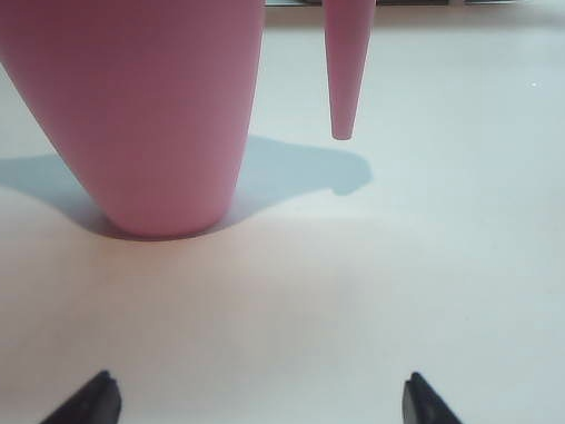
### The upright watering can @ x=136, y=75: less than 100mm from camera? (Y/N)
N

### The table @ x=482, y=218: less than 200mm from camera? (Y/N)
N

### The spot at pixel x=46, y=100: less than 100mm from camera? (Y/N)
N

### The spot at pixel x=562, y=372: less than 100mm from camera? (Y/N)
N

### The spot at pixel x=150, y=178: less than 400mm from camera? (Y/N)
Y

